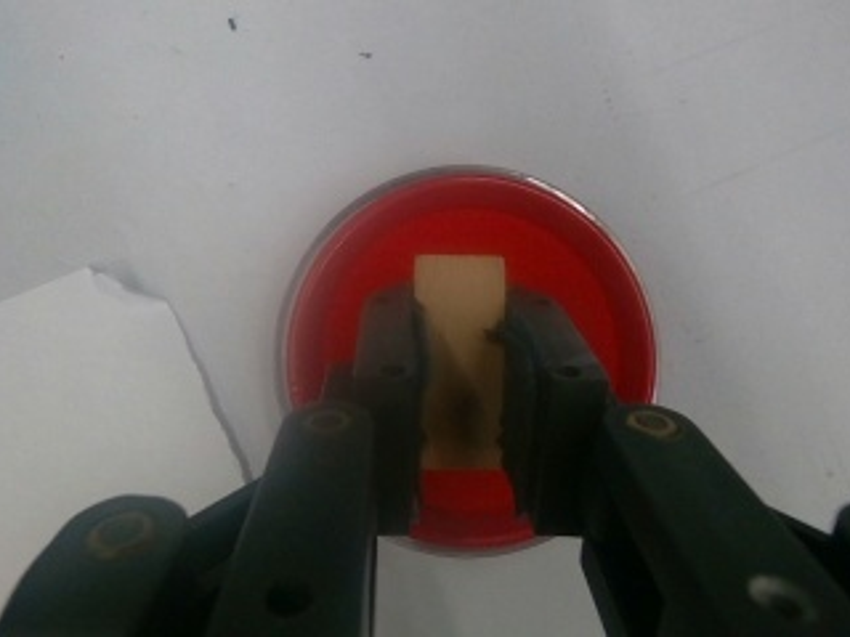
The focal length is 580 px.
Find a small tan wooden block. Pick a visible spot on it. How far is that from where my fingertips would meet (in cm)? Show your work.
Where the fingertips would meet: pixel (453, 351), depth ~ 11.2 cm
Small tan wooden block: pixel (458, 282), depth ~ 9.4 cm
Forward = object depth - fingertip depth = 9.4 - 11.2 = -1.8 cm
Right of the fingertips ~ -0.1 cm
Down from the fingertips ~ -1.2 cm
Straight-line distance = sqrt(forward**2 + right**2 + down**2) = sqrt((-1.8)**2 + (-0.1)**2 + (-1.2)**2) = 2.2 cm
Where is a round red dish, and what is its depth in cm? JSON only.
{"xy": [450, 211], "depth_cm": 12.1}
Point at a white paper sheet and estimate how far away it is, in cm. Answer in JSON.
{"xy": [27, 415], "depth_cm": 12.2}
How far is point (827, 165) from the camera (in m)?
0.143
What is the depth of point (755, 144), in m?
0.141
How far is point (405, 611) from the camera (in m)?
0.127
